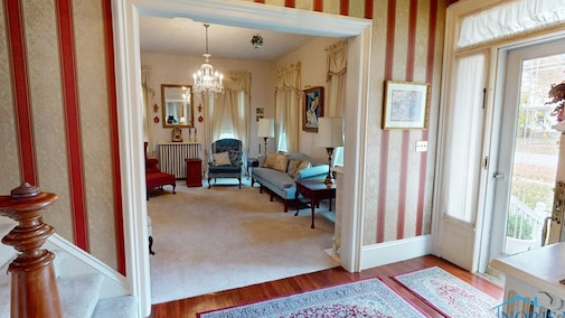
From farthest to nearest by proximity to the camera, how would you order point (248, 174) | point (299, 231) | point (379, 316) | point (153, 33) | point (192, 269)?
point (248, 174), point (153, 33), point (299, 231), point (192, 269), point (379, 316)

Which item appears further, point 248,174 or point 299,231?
point 248,174

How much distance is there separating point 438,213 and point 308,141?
275cm

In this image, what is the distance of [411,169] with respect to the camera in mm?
2861

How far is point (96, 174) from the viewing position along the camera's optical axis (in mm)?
1753

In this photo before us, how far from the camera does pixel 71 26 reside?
5.16 ft

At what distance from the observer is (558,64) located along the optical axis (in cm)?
226

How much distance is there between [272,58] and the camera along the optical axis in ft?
21.2

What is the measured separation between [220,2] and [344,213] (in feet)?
6.95

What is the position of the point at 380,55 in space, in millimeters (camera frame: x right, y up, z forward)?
(862, 930, 2521)

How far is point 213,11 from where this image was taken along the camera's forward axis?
72.9 inches

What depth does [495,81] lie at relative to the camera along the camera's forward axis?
2.56 m

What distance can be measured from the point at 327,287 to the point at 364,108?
1.58 meters

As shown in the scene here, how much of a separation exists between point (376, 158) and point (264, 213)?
215 cm

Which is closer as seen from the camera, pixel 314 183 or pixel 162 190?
pixel 314 183

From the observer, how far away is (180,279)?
246cm

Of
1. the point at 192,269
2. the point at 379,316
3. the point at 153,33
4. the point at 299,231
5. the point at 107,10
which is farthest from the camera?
the point at 153,33

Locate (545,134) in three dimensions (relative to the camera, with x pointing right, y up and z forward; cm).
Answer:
(203, 20, 236)

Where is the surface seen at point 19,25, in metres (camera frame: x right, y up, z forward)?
(-1.58, 0.80, 1.48)

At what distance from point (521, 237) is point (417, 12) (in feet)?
7.09

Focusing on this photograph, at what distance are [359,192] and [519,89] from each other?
5.16 feet

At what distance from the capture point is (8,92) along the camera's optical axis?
151 centimetres
